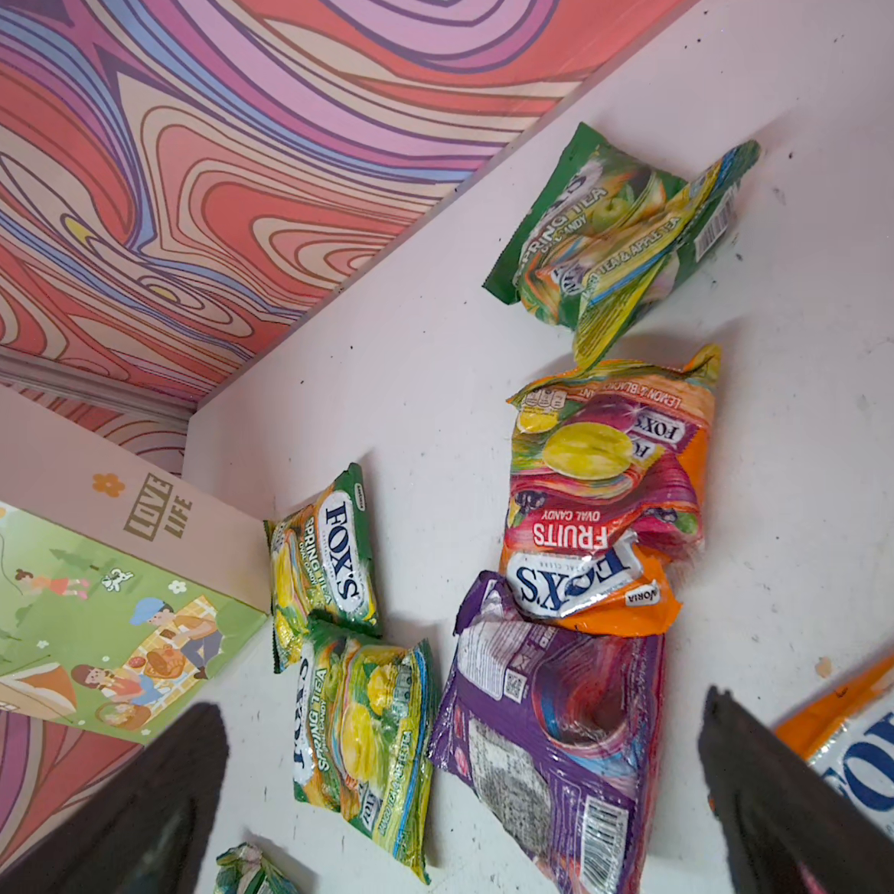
### If this photo were rotated a quarter turn clockwise, which part would the paper bag at (52, 585) end up in, bottom or top?
Top

### As the wrist camera sees it, which direction, right or left, brings the gripper toward contact with the purple packet at (553, 697)?
Right

